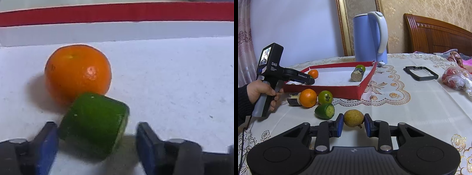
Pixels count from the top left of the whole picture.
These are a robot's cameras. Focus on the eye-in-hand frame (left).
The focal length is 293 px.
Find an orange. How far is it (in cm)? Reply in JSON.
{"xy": [77, 73], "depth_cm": 18.0}
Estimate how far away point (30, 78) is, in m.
0.224
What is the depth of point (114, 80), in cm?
21.8
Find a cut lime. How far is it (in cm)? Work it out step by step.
Pixel: (94, 125)
Endpoints: (65, 115), (122, 136)
Size in the image = sqrt((122 - 65)^2 + (136 - 115)^2) = 61 px
Physical size: about 3.3 cm
Distance from the camera = focal length * physical size / size in the image = 293 * 3.3 / 61 = 15.9 cm
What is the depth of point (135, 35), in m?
0.256
